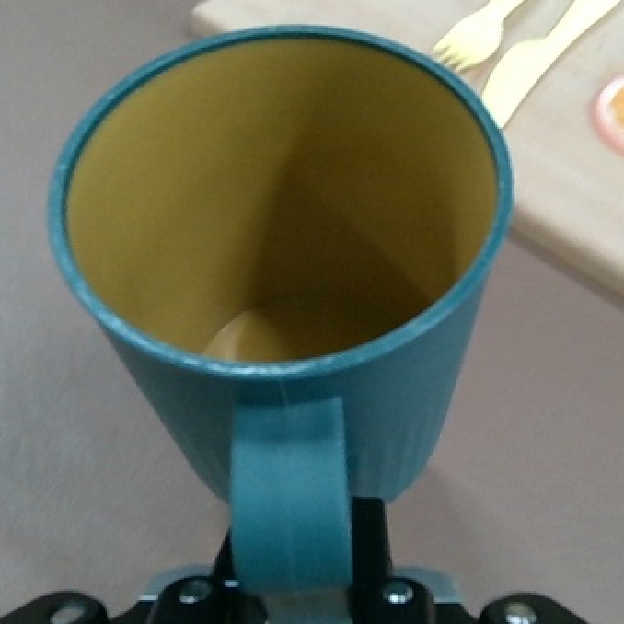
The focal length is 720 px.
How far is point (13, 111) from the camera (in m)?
0.327
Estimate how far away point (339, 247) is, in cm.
19.7
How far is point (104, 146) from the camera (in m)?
0.136
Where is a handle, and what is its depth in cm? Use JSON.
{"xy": [289, 483], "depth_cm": 10.9}
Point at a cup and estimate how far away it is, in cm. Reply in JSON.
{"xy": [282, 203], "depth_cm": 18.4}
